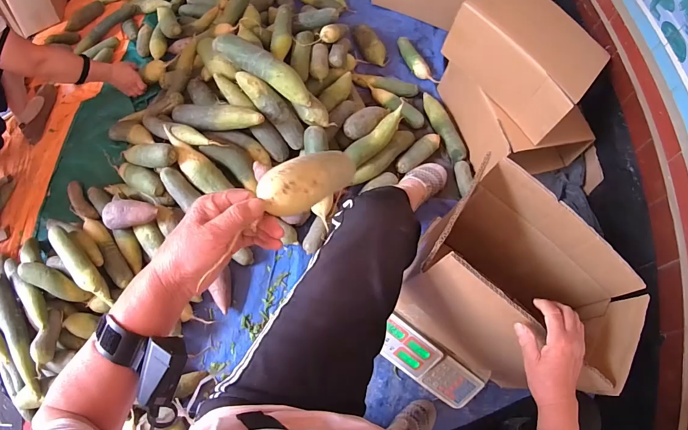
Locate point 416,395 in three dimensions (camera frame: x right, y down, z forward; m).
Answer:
(0.172, 0.413, 0.781)

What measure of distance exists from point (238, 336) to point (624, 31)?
53.03 inches

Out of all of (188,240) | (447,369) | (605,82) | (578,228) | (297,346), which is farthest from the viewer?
(605,82)

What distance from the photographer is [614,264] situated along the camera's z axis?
470 millimetres

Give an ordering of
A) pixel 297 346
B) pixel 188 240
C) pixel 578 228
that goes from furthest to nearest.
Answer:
pixel 578 228
pixel 297 346
pixel 188 240

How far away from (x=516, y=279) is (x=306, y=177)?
53.9cm

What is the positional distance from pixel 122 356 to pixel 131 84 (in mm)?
857

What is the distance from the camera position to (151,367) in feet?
0.871

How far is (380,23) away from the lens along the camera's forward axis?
1150 mm

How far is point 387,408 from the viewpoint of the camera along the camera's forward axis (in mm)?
758

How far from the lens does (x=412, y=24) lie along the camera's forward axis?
1.188m

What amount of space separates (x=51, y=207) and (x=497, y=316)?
1.048 meters

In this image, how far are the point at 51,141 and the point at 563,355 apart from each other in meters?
1.298

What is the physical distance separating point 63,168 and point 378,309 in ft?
3.100

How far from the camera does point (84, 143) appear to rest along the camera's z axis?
0.886 m

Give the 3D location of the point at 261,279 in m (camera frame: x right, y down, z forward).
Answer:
(-0.186, 0.147, 0.828)

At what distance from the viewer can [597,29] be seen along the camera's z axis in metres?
0.870

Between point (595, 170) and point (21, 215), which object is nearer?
point (21, 215)

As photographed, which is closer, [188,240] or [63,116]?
[188,240]

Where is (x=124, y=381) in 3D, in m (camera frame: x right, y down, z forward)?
(-0.194, 0.151, 0.270)

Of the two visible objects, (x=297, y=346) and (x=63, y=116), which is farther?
(x=63, y=116)

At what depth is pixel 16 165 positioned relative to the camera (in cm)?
81.3

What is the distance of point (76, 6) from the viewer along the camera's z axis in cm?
110.7
